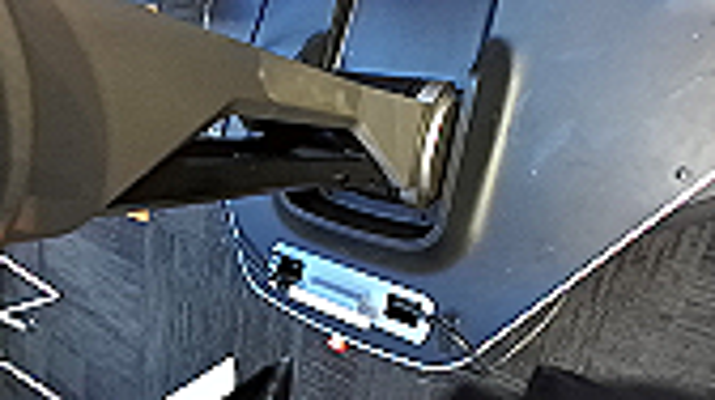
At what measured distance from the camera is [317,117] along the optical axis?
223 mm

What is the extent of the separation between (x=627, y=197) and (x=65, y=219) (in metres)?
0.402

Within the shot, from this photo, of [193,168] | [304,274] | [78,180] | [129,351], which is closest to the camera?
[78,180]

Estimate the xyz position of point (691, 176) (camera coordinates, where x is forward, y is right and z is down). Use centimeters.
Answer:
(31.1, 29.0, -2.3)

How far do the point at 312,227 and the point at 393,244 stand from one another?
11.9 cm

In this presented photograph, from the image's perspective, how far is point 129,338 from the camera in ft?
4.246

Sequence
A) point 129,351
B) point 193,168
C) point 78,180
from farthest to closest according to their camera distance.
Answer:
1. point 129,351
2. point 193,168
3. point 78,180

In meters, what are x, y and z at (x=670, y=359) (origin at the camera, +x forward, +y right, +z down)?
(0.570, 0.499, 0.242)

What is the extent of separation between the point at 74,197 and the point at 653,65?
0.423 meters

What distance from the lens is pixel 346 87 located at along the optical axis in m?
0.240

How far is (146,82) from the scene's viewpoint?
0.129 m

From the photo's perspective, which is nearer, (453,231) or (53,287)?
(453,231)

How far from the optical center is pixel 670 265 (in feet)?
1.826

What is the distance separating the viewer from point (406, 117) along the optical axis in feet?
1.003

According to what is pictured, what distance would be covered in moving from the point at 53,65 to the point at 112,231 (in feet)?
4.504

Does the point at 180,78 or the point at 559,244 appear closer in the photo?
the point at 180,78

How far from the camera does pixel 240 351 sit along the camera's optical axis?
1036 millimetres

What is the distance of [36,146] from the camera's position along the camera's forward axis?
10.3 centimetres

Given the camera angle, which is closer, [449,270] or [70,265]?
[449,270]

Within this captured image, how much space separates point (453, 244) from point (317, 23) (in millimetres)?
325

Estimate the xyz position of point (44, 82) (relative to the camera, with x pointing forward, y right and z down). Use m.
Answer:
(0.101, -0.083, -0.033)

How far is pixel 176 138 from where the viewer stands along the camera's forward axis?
14.5 cm
